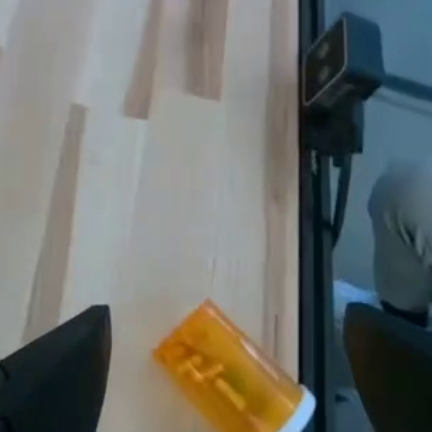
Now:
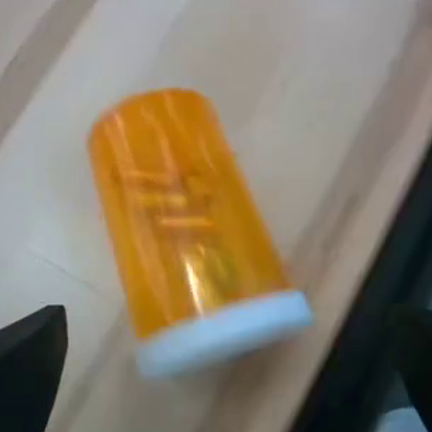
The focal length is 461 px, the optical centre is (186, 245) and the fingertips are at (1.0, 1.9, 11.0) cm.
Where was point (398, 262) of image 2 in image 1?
[311, 344]
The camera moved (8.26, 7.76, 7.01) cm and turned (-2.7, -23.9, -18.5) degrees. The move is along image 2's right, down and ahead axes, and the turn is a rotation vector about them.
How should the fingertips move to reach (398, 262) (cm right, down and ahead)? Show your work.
Match in image 1: (311, 344)
Lens distortion: small
With the camera's turn undone = (311, 344) rotated by (2.7, 23.9, 18.5) degrees = (505, 417)
Shift in y = 417 - 262 = 155 px
Pixels from centre = 417 - 245 = 172 px
Depth = (focal length * move down - pixels from centre * move ahead) / shift = (461 * 7.76 - 172 * 7.01) / 155 = (3577.36 - 1205.72) / 155 = 2371.64 / 155 = 15.3 cm
Right of the camera = (x - centre x) * depth / focal length = (398 - 186) * 15.3 / 461 = 7.0 cm
Down from the camera = (y - centre y) * depth / focal length = (262 - 245) * 15.3 / 461 = 0.6 cm
From the fingertips = (right, down, depth) - fingertips = (7.0, 0.6, 15.3) - (1.0, 1.9, 11.0) = (6.0, -1.3, 4.3) cm
Would the fingertips close on that exact spot? no
